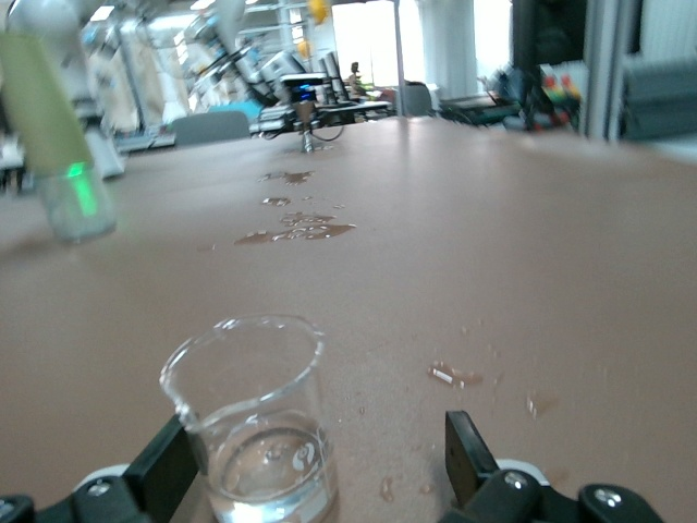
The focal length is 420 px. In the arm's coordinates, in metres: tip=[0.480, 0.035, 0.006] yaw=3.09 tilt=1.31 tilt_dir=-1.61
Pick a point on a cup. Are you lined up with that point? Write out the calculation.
Cup: at (241, 381)
Where the gripper would land if lowered vertically: (324, 428)
Offset right in the picture ~ -0.021 m
Offset up in the picture ~ -0.025 m, after correcting for the viewing angle (in raw pixels, the point is above the landing spot)
Picture right, in the arm's axes = (cos(yaw), sin(yaw)) = (cos(3.09), sin(3.09)) = (-0.999, 0.052)
Picture up, in the arm's axes = (-sin(yaw), cos(yaw)) = (-0.052, -0.999)
Move = offset right * picture right + offset up * picture up = -0.021 * (-0.999, 0.052) + (-0.025) * (-0.052, -0.999) = (0.022, 0.024) m
New position = tip + move = (0.480, 0.035) + (0.022, 0.024) = (0.502, 0.059) m
Distance to move = sqrt(0.022**2 + 0.024**2) = 0.033 m
Lined up (within 0.02 m)? 0.033 >= 0.02, so no
